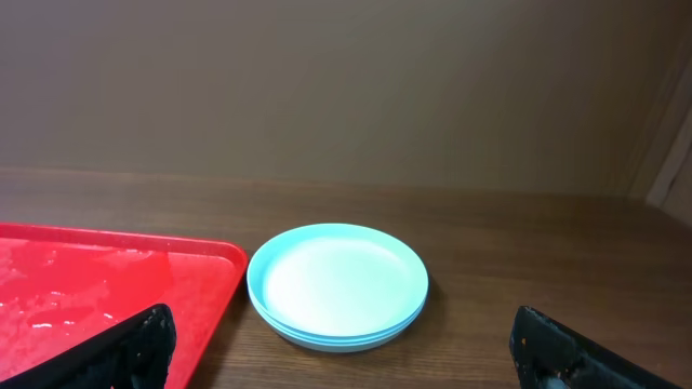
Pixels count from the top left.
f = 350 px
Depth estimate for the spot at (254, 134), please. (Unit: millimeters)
605 mm or so.
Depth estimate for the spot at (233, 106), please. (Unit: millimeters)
585 mm or so.
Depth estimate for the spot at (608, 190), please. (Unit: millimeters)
637 mm or so.
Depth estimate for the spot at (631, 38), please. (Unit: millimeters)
530 mm or so.
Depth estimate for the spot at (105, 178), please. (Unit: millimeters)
607 mm or so.
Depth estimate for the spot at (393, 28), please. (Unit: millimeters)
531 mm or so.
